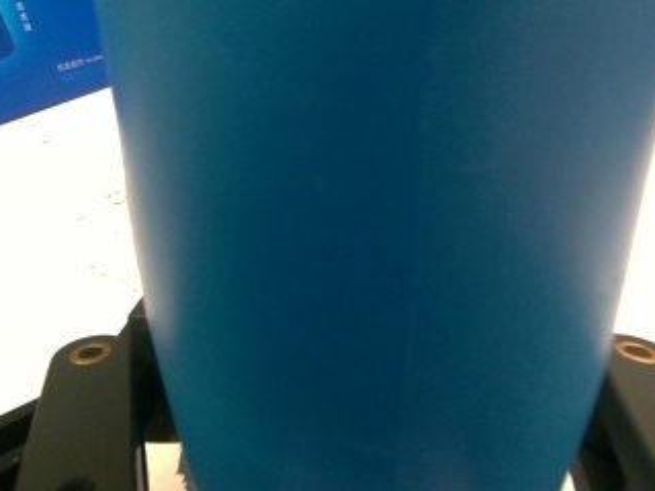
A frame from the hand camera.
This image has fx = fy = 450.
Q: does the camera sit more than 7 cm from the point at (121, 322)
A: yes
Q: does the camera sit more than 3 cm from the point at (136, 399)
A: yes
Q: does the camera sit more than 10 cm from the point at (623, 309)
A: yes
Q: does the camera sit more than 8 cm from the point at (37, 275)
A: yes
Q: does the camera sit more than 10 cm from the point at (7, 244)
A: yes
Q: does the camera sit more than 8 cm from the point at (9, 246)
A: yes
